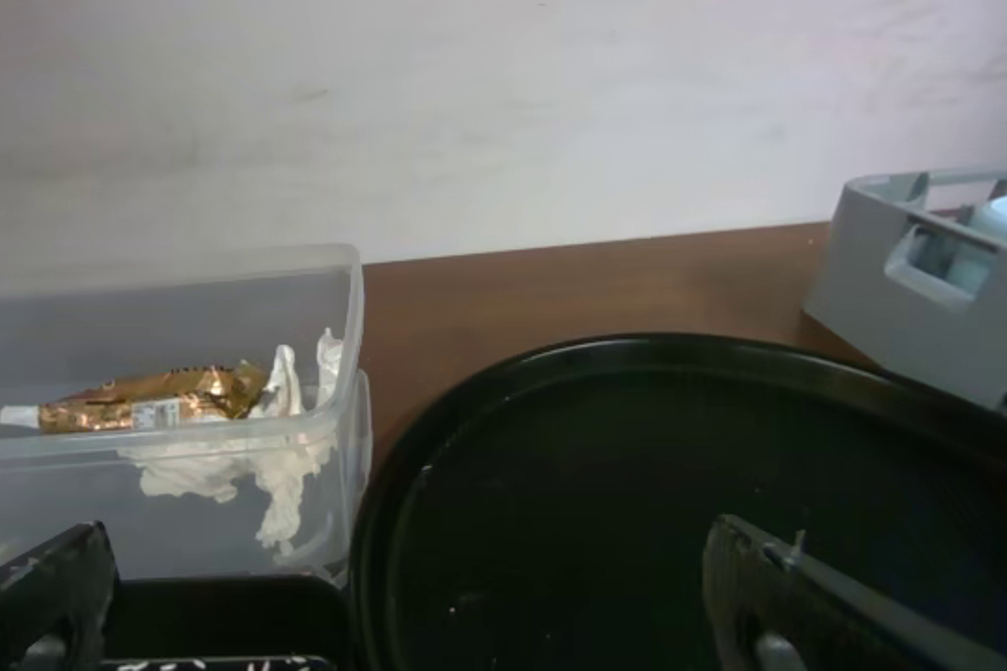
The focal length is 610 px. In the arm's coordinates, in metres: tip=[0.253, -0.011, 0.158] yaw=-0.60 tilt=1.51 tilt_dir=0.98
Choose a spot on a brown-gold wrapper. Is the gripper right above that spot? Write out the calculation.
Brown-gold wrapper: pixel (185, 394)
Going straight down, the gripper lands: below the picture
Gap right in the picture: about -0.155 m
Gap up in the picture: about 0.246 m
Picture right, in the arm's axes = (cos(yaw), sin(yaw)) = (cos(-0.60), sin(-0.60)) = (0.825, -0.565)
Picture up, in the arm's axes = (-sin(yaw), cos(yaw)) = (0.565, 0.825)
Move = gap right * picture right + gap up * picture up = -0.155 * (0.825, -0.565) + 0.246 * (0.565, 0.825) = (0.011, 0.291) m
Target = tip + move = (0.253, -0.011) + (0.011, 0.291) = (0.264, 0.280) m
Distance to move = sqrt(0.011^2 + 0.291^2) = 0.291 m
Lined up (within 0.02 m)? 0.291 >= 0.02, so no
